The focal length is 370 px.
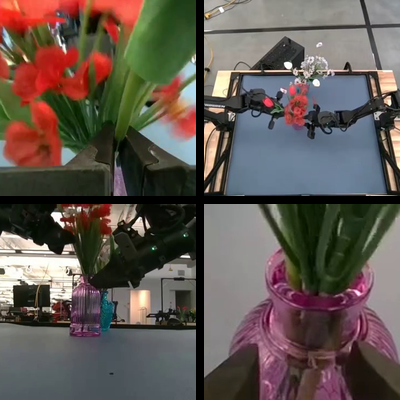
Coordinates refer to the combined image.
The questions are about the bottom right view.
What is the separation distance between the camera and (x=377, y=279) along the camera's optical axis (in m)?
0.29

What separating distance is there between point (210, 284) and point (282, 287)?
193 mm

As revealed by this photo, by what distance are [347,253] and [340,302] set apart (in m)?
0.02

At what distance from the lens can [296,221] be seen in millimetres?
83

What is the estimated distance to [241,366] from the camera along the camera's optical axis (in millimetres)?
86

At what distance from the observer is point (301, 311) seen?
0.10 m

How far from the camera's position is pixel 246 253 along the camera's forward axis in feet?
1.01

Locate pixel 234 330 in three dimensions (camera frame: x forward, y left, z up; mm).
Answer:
(252, 47, -19)

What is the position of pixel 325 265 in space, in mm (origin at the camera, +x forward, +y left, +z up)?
(92, -6, 9)

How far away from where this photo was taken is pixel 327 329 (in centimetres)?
10.5

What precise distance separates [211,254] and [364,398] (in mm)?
240

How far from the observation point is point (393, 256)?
1.019 feet

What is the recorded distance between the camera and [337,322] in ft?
0.34

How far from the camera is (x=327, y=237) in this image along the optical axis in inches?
3.33

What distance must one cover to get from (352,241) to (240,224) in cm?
26.3

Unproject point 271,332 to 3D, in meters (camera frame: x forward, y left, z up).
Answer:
(0.115, 0.010, -0.009)
